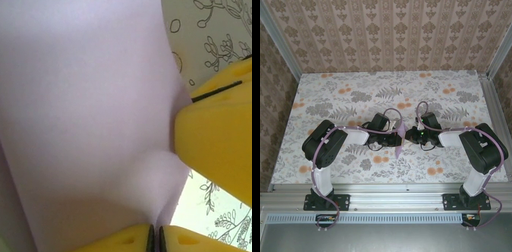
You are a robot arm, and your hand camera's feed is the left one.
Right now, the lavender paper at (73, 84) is 6 cm from the gripper tips.
